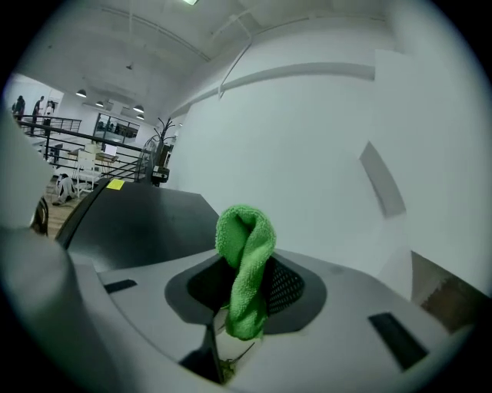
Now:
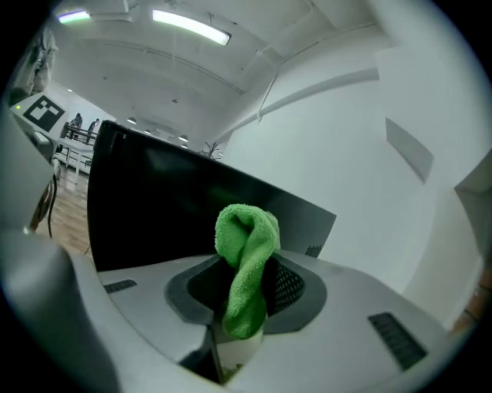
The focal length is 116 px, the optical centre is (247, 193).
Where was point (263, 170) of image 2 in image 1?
[219, 160]
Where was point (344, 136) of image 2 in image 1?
[314, 139]
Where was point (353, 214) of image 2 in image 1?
[306, 232]
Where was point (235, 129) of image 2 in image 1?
[193, 102]
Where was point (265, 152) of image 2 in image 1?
[223, 138]
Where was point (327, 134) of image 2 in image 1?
[294, 132]
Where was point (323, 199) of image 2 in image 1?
[278, 210]
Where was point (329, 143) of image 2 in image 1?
[294, 144]
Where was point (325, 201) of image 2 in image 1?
[280, 212]
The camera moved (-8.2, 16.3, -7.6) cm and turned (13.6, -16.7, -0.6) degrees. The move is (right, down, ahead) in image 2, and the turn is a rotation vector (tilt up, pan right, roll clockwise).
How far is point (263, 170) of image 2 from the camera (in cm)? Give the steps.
In image 1: (219, 160)
Lens distortion: small
Corrected for the turn = (219, 160) rotated by (-13.6, 16.7, 0.6) degrees = (254, 189)
Parallax in y = 189 - 170 = 19 px
Pixels from centre = 189 - 193 = -4 px
Depth = (focal length * move down - pixels from centre * move ahead) / parallax = (116 * 16.3 - (-4) * (-7.6)) / 19 = (1890.8 - 30.4) / 19 = 1860.4 / 19 = 97.9 cm
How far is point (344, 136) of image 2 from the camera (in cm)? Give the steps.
In image 1: (314, 139)
Lens distortion: too large to triangulate
Depth by eye ~ 46.6 cm
